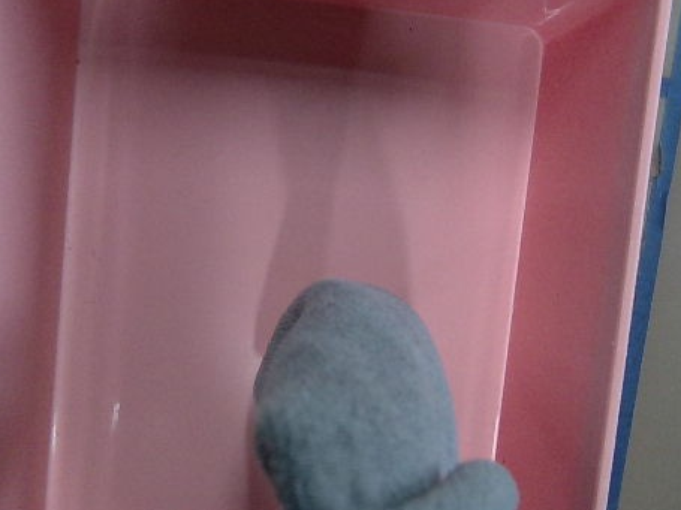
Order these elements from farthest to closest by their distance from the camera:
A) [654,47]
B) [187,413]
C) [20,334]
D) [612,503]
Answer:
[612,503] → [187,413] → [20,334] → [654,47]

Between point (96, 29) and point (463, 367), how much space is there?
0.799 ft

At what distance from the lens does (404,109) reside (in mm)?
339

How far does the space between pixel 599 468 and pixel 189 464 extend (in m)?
0.197

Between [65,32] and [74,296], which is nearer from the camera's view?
[65,32]

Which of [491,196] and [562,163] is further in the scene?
[491,196]

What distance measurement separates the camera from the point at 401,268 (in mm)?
348

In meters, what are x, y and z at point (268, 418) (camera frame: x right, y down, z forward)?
(-0.021, 0.047, 0.204)

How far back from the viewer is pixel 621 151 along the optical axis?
0.261m

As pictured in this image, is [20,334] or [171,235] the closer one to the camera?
[20,334]

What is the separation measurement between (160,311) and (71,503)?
10.5cm

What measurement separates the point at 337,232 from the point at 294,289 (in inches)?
1.40

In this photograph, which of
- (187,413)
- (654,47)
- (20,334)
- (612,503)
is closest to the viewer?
(654,47)

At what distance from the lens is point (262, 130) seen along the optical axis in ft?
1.101

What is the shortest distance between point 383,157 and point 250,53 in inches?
3.22

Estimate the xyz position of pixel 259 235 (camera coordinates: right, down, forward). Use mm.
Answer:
(-40, -10, 342)

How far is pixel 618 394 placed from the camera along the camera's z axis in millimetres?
256

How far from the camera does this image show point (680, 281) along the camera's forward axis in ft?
1.187

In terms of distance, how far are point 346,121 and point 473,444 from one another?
0.585 feet

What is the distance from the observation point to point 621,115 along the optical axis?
262 millimetres

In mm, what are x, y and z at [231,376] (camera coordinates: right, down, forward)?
(-54, 60, 349)

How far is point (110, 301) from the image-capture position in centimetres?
34.0

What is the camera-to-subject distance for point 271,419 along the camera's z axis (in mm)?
201
